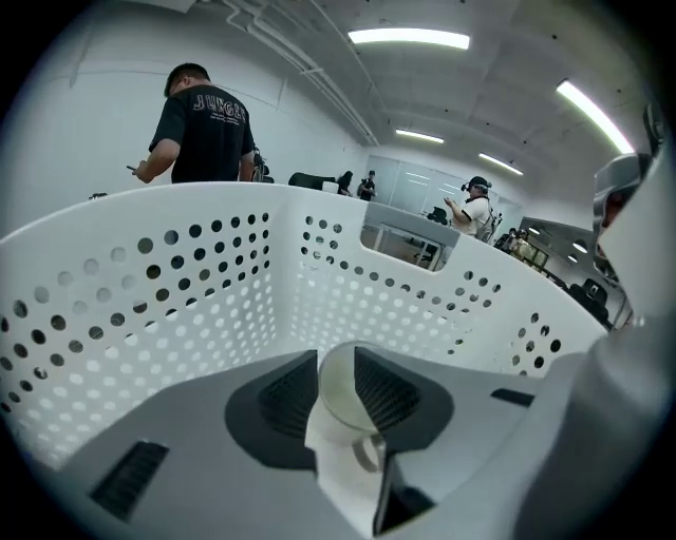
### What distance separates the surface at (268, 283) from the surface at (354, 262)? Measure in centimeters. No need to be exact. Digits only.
10

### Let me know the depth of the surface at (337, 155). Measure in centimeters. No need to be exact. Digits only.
361

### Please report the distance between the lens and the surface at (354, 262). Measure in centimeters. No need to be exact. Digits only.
15

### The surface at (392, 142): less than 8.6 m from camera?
Yes

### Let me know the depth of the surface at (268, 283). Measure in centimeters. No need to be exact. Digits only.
17

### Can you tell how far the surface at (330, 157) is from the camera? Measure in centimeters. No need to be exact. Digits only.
341

